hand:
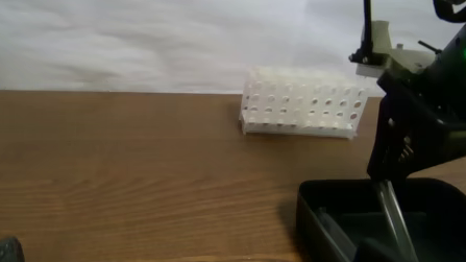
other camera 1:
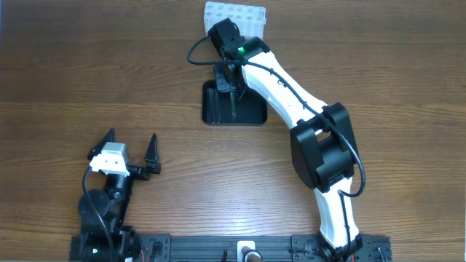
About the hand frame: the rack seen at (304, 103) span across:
10 cm
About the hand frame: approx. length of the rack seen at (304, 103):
18 cm
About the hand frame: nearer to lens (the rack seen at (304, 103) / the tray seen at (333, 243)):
The tray
